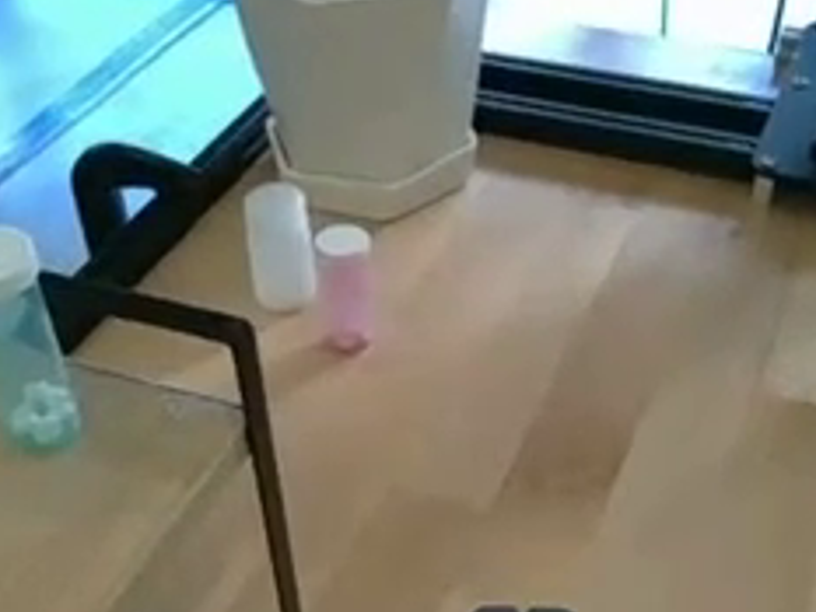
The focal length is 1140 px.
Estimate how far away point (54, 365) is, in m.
0.326
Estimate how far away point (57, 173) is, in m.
2.397
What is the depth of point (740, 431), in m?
0.544
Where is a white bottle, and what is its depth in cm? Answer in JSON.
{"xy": [281, 253], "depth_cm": 59.4}
